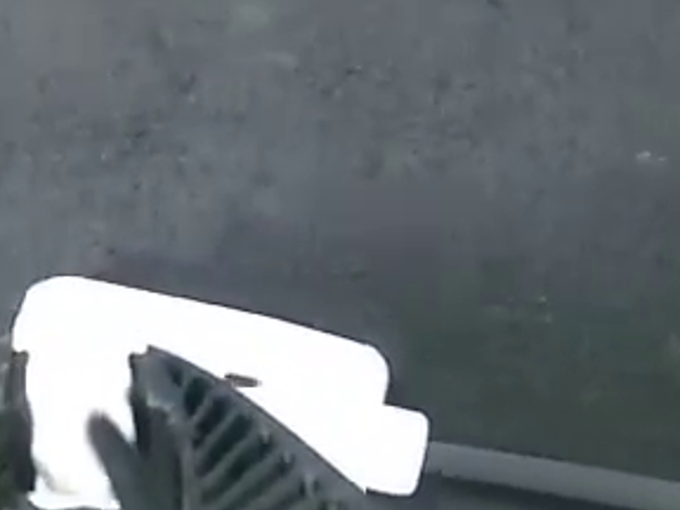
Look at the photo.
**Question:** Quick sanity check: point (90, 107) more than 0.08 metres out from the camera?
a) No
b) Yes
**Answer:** b)

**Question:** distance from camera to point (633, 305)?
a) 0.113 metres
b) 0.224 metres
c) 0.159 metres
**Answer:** c)

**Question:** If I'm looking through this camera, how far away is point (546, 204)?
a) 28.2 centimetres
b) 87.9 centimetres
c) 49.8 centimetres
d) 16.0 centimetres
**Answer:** d)

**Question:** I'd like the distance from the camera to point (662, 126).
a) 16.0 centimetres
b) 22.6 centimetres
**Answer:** a)

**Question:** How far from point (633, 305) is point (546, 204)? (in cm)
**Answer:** 1.8 centimetres

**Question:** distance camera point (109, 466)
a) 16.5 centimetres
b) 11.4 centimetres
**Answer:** b)

